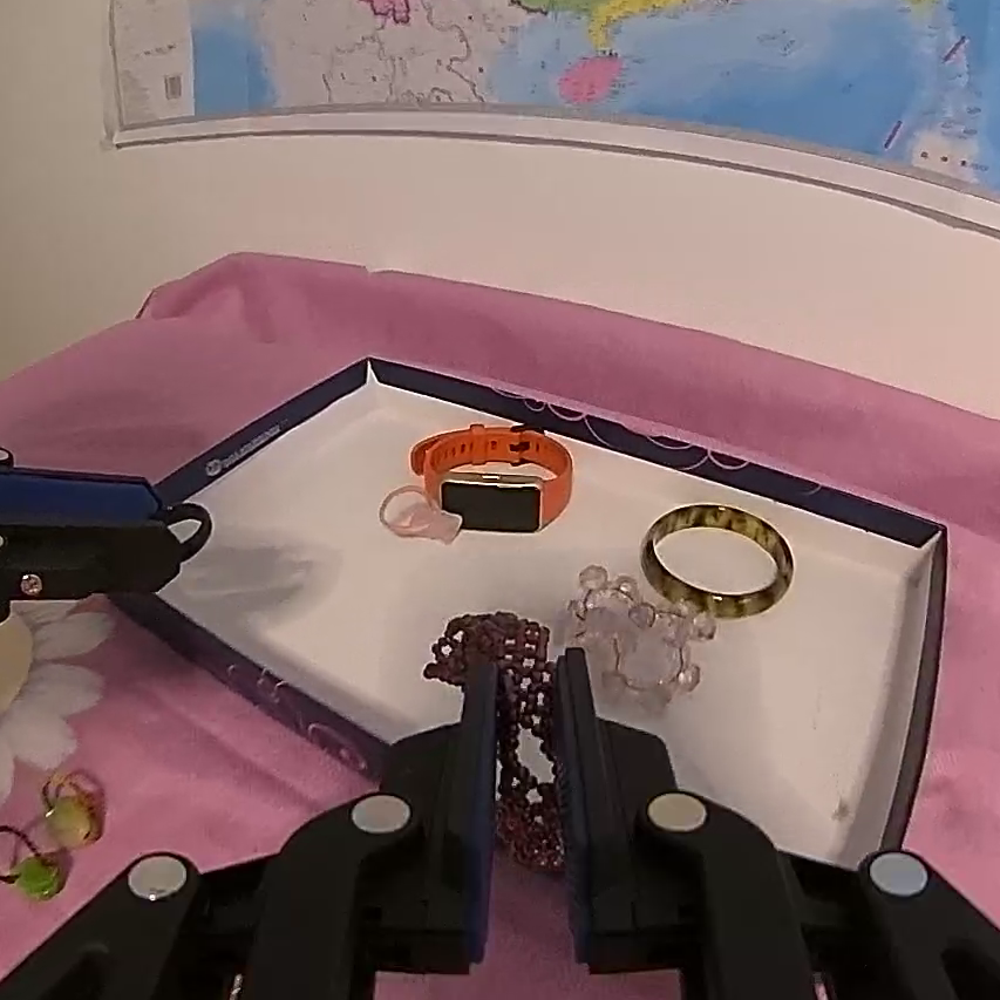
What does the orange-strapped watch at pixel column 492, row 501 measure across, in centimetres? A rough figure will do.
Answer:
That'd be about 7 cm.
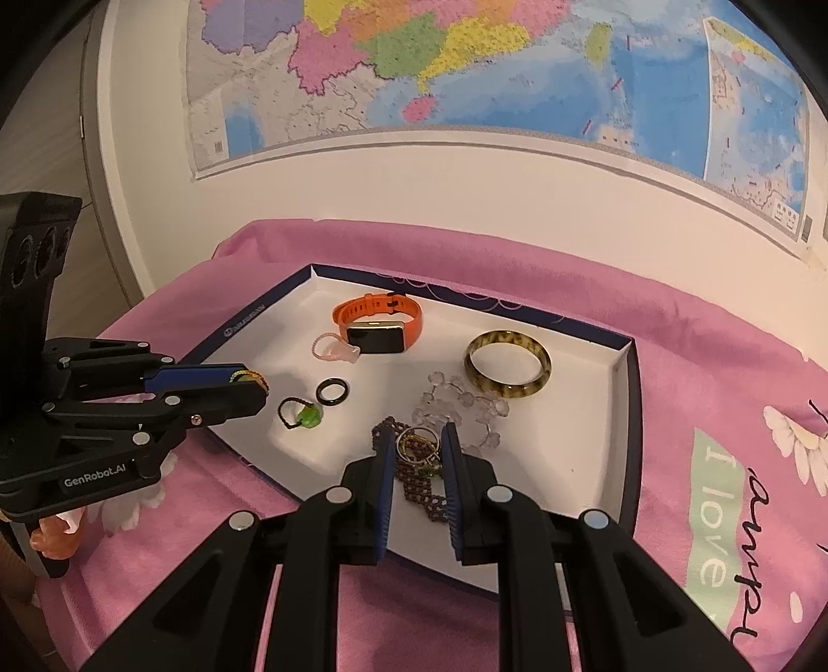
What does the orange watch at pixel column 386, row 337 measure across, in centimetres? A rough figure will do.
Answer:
That'd be about 6 cm.
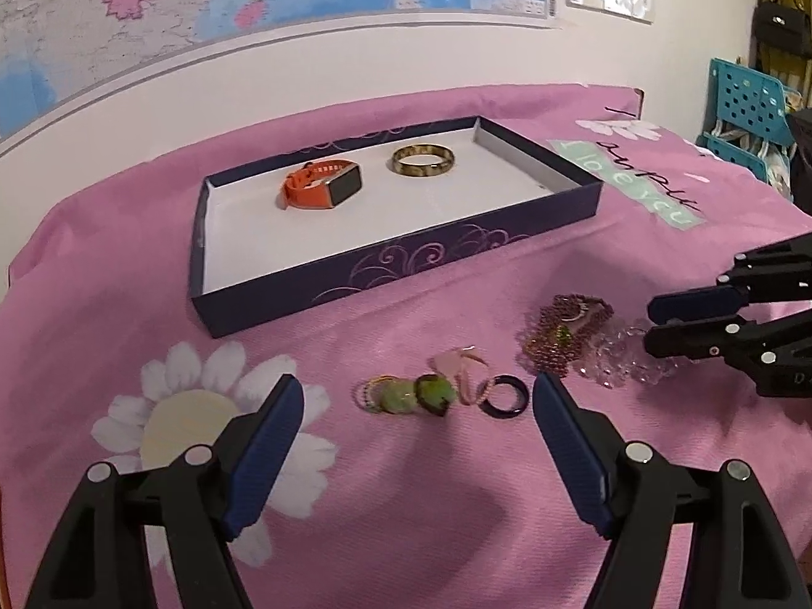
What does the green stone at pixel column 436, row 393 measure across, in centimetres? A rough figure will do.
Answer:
That'd be about 2 cm.
